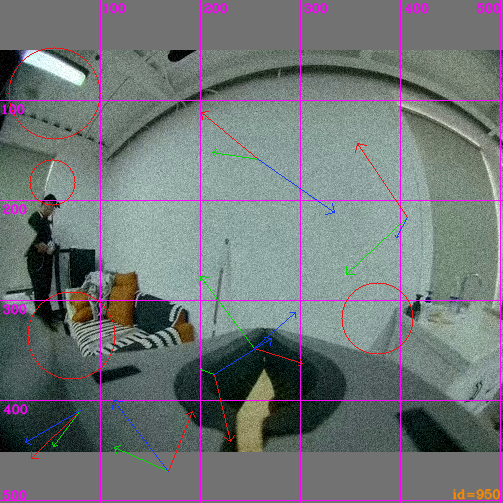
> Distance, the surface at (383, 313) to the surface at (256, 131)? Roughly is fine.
133 cm
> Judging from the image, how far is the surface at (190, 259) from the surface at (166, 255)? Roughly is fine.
26 cm
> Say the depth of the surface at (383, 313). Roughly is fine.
50 cm
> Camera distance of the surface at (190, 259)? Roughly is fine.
93 cm
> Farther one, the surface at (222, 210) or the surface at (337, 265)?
the surface at (222, 210)
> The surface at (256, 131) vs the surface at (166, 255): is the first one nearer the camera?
yes
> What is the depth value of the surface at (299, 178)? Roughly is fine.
70 cm
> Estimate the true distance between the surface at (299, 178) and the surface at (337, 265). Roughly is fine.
50 cm
